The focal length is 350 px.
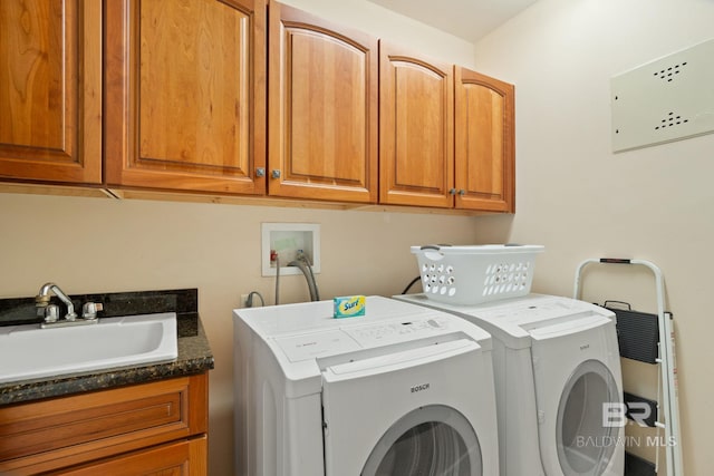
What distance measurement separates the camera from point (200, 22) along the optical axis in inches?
46.9

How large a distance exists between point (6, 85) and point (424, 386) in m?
1.41

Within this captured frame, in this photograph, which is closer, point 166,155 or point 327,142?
point 166,155

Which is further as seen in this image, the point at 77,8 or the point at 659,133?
the point at 659,133

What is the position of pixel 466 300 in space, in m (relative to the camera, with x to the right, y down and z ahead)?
(0.48, 0.27, 1.52)

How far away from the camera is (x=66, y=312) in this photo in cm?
127

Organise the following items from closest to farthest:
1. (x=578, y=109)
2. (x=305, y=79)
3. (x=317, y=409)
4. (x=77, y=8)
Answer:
(x=317, y=409), (x=77, y=8), (x=305, y=79), (x=578, y=109)

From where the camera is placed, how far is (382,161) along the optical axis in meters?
1.56

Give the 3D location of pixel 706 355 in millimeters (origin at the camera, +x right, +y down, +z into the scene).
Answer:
(1356, 454, 1351)

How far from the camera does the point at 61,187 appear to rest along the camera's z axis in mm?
1082

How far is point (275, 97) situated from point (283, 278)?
84cm

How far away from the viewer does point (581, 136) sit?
1.74 metres

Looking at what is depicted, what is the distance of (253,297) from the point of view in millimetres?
1638

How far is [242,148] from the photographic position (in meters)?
1.27

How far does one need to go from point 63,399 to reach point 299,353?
1.77 ft

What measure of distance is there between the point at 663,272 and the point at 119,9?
2203 millimetres

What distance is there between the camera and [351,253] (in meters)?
1.92

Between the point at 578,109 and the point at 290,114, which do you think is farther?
the point at 578,109

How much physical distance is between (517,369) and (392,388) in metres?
0.52

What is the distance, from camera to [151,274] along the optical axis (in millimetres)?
1432

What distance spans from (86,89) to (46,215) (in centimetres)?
55

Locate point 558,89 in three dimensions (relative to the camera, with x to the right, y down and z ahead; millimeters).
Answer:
(1065, -785, 1843)

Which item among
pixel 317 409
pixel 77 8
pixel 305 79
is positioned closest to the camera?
pixel 317 409
